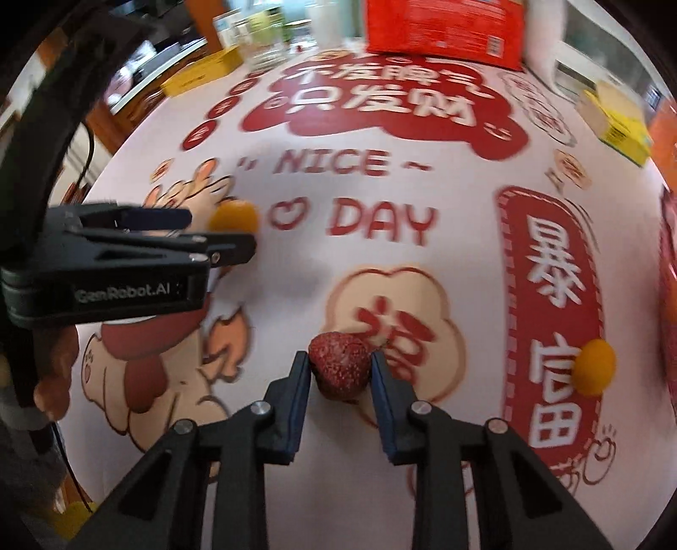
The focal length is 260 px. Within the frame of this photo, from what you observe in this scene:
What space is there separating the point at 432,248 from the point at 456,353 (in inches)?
2.55

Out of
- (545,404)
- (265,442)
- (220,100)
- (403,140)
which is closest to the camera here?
(265,442)

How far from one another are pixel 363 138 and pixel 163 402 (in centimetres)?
26.2

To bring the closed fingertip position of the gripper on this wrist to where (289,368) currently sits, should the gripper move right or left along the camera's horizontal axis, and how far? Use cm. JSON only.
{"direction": "left", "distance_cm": 2.9}

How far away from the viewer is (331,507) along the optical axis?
0.105 meters

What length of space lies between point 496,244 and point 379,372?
0.389 ft

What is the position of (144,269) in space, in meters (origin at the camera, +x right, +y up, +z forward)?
(-0.064, 0.007, 0.067)

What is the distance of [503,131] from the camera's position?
0.187 m

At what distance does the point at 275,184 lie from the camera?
18.9 centimetres

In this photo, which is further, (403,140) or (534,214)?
(403,140)

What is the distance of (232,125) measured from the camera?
0.799 feet

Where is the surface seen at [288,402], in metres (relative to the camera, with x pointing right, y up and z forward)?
(-0.017, -0.037, 0.079)

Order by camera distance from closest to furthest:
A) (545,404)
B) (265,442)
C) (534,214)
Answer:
1. (265,442)
2. (545,404)
3. (534,214)

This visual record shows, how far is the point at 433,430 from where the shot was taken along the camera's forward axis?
0.062 metres

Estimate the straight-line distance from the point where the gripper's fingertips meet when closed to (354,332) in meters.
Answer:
0.019

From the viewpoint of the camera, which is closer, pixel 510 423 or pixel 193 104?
pixel 510 423

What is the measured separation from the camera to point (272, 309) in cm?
15.1

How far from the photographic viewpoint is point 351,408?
0.125m

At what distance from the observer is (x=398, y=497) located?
0.338 ft

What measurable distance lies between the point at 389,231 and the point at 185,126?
355 millimetres

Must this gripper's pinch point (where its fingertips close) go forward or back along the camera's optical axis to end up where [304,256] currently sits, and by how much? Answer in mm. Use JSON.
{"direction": "forward", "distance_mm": 32}

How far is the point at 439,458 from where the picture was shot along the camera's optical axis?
0.052 meters

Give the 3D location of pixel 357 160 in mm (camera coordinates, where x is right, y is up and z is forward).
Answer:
(15, 104, 187)

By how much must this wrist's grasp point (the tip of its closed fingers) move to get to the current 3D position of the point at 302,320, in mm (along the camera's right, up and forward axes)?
(-22, 20, 17)

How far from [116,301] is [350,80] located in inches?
13.60

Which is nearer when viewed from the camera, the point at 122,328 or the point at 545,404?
the point at 545,404

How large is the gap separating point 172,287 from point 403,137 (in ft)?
0.690
